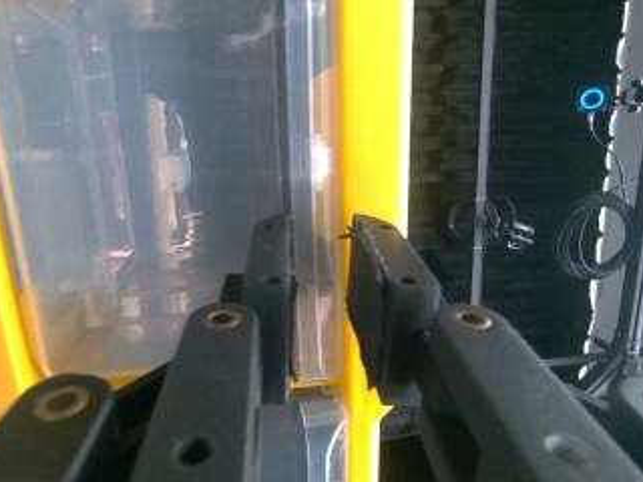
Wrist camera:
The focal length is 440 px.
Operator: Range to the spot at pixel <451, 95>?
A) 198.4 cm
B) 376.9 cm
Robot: A
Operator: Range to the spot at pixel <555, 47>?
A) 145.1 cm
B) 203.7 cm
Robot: B
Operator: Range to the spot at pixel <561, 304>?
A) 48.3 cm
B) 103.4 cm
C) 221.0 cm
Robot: C
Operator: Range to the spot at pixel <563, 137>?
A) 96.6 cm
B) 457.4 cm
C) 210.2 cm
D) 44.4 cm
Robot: C
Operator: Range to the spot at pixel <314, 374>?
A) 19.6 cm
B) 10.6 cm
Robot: B
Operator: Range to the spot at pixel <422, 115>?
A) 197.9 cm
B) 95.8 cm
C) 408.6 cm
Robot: A
